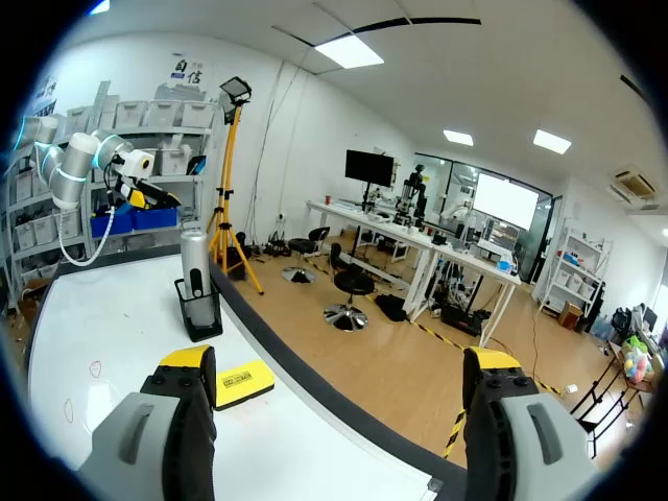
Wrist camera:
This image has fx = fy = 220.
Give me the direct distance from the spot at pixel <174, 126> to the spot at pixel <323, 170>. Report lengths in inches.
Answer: 94.0 in
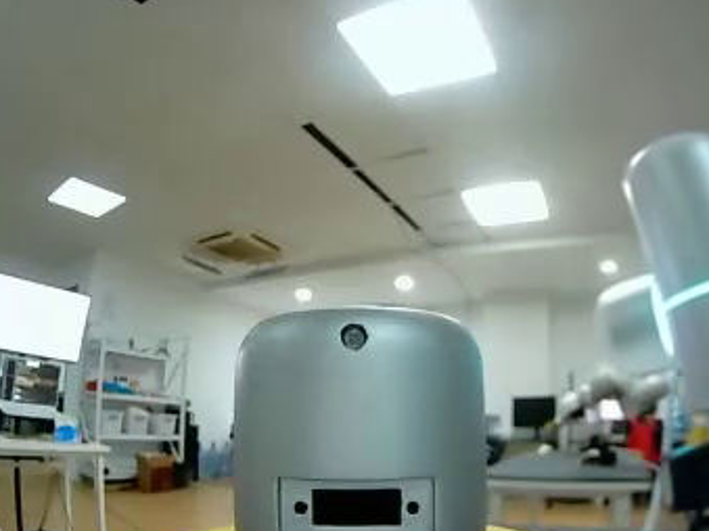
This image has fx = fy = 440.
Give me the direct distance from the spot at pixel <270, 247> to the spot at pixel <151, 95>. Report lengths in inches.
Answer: 94.7 in
